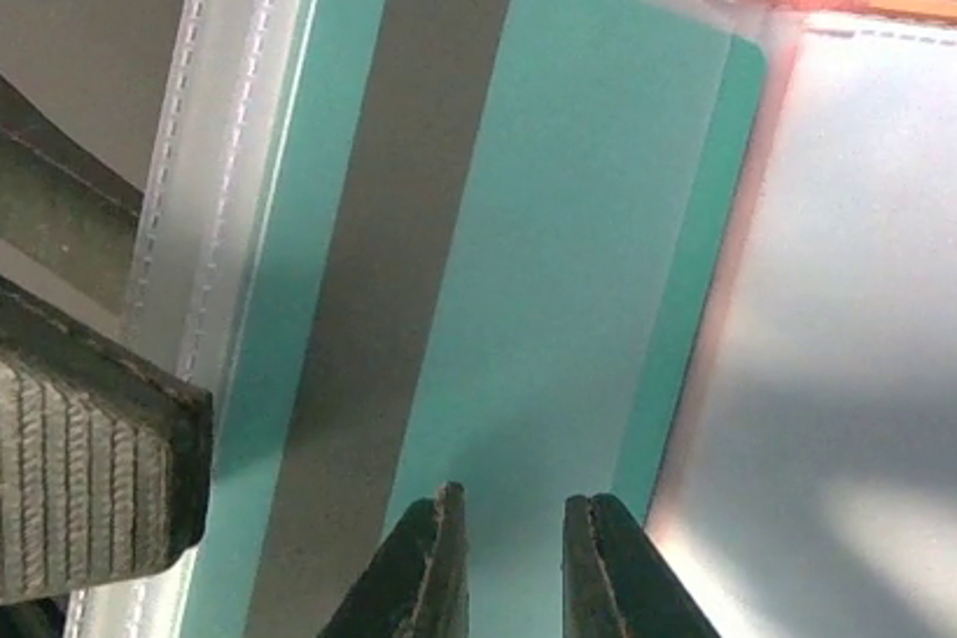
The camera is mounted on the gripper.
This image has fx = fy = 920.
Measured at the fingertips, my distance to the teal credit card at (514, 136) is 1.7 in.
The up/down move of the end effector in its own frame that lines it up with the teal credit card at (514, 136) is 1.6 in up.
